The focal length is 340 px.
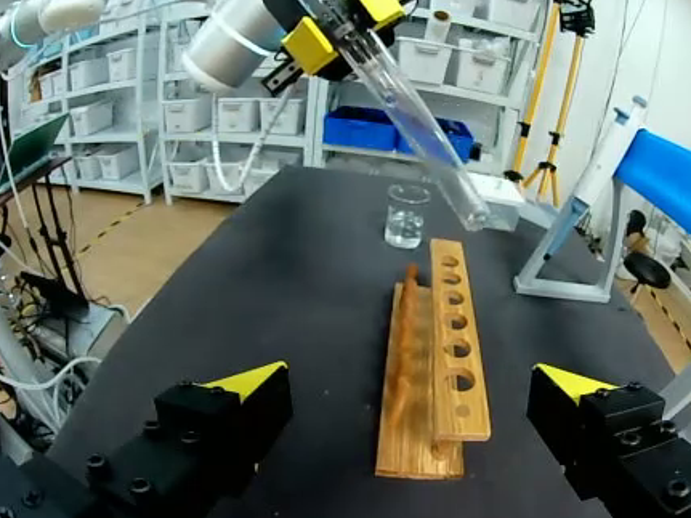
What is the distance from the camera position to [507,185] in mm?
616

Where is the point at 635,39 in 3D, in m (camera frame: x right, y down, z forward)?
(2.073, -1.700, 1.413)

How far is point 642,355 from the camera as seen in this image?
0.996 ft

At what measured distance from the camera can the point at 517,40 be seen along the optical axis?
152.4 cm

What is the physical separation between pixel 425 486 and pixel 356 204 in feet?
1.704

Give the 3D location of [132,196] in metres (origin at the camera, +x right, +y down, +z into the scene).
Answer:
(-1.861, -0.503, 2.453)

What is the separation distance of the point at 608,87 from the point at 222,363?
110.07 inches

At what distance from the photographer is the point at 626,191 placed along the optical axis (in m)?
0.318

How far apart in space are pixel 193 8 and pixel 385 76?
7.672 ft

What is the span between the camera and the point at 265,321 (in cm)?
37.4

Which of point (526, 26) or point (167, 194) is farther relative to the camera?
point (167, 194)

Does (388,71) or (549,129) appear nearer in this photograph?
(388,71)

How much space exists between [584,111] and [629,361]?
2.400 metres

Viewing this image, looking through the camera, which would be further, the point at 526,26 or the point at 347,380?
the point at 526,26

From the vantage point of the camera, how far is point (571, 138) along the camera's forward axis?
77.95 inches

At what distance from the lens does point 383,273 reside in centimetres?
46.1

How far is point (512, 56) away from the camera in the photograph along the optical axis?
162.3cm
